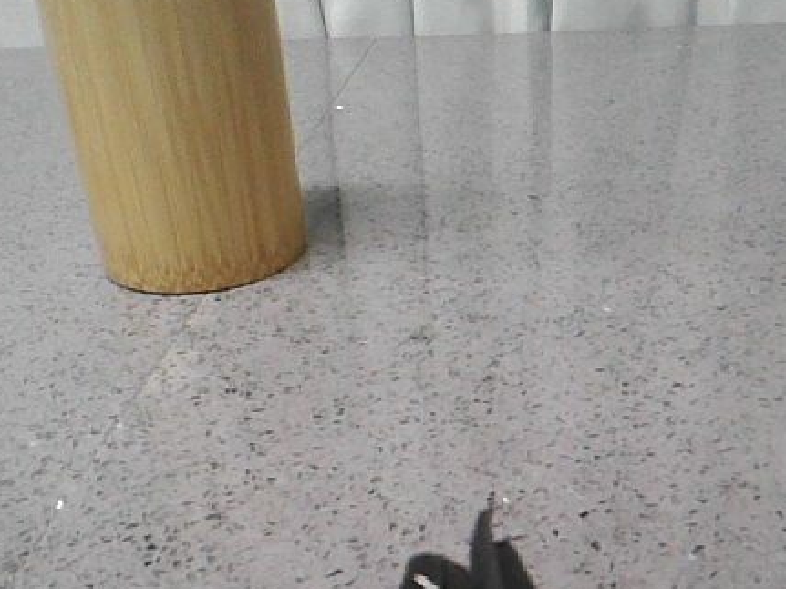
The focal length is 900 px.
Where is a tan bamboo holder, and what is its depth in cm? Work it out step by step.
Pixel: (165, 44)
Edge pixels: (73, 131), (286, 101)
Size in pixels = sqrt((286 - 73)**2 + (131 - 101)**2) = 215 px
Actual size ~ 7.5 cm
Distance from the camera = focal length * actual size / size in pixels = 900 * 7.5 / 215 = 31.4 cm
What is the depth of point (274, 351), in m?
0.30
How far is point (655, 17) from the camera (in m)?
0.71
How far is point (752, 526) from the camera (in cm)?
21.6
